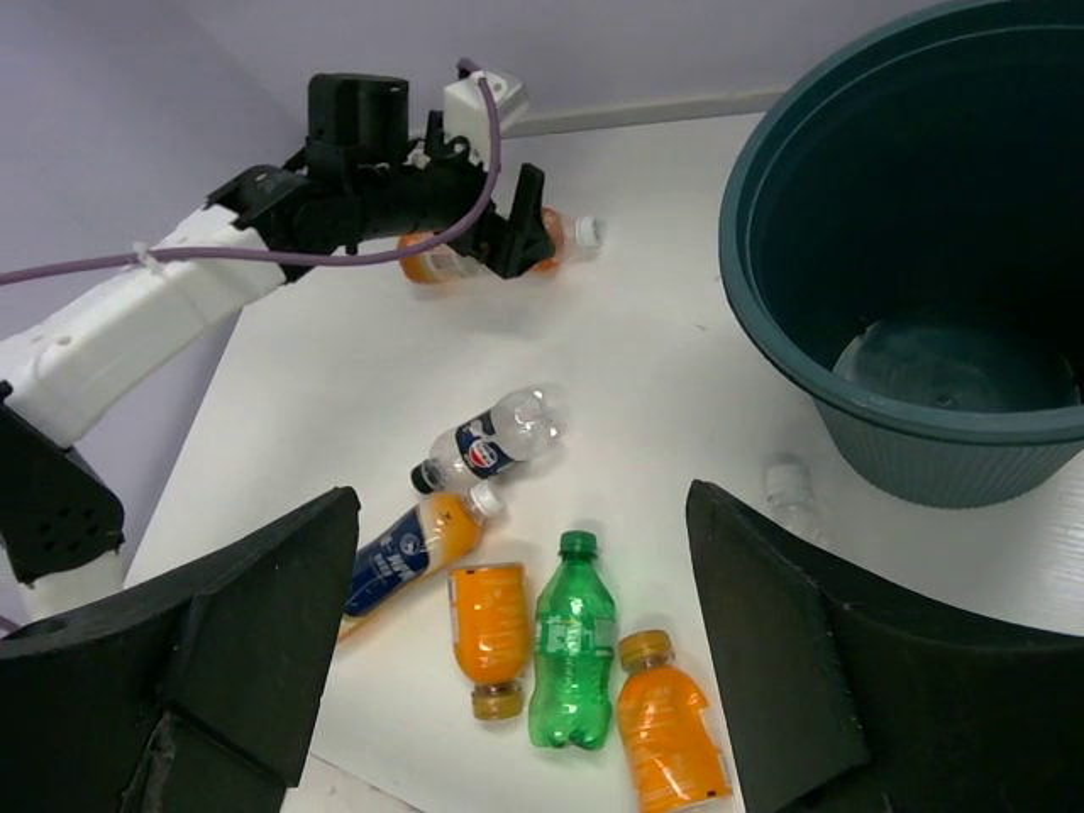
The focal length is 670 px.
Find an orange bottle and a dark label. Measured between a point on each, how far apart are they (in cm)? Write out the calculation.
Orange bottle: pixel (492, 622), depth ≈ 51.1 cm
Dark label: pixel (390, 563), depth ≈ 57.5 cm
Offset across the image ≈ 9.7 cm
Depth offset = 57.5 − 51.1 = 6.4 cm
Straight-line distance = √(offset across the image² + depth offset²) = √(9.7² + 6.4²) = 11.6 cm
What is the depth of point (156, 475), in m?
0.855
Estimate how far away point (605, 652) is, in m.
0.492
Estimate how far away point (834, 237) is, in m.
0.419
